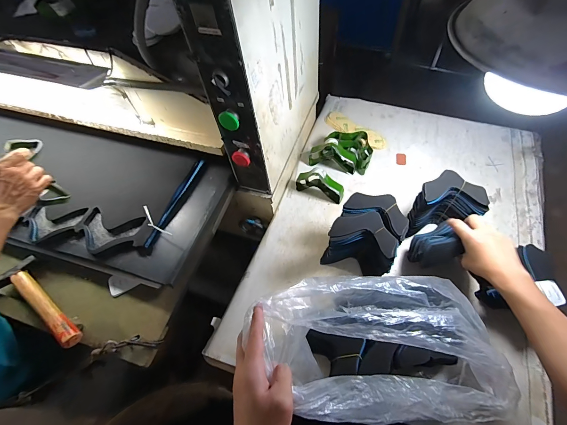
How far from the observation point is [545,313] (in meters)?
0.388

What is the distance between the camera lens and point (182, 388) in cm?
94.2

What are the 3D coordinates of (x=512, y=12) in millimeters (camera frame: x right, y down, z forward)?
(261, -228, 309)

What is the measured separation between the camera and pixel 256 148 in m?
0.615

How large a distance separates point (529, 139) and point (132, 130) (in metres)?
1.233

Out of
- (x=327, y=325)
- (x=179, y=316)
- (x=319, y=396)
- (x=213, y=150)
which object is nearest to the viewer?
(x=319, y=396)

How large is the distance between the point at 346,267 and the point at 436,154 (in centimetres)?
52.1

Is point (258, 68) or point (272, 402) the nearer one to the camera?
point (272, 402)

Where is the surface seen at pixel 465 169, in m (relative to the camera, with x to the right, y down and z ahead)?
(0.593, -0.141, 0.881)

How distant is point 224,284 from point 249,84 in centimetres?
98.7

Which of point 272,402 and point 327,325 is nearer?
point 272,402

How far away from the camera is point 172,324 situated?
126.6 centimetres

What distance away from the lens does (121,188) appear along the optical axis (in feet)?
2.417

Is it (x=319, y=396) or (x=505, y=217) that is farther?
(x=505, y=217)

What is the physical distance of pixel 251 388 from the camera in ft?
0.984

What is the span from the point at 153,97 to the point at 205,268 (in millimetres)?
741

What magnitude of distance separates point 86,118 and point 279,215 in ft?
1.895

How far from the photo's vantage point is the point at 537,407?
529 mm

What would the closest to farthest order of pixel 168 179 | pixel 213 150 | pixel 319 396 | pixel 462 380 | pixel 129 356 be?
1. pixel 319 396
2. pixel 462 380
3. pixel 129 356
4. pixel 213 150
5. pixel 168 179

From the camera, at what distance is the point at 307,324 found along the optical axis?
398 mm

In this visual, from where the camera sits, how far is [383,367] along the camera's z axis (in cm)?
47.3

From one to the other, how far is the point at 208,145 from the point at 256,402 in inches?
21.49

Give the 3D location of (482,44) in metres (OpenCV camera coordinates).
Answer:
(0.245, -0.207, 0.336)
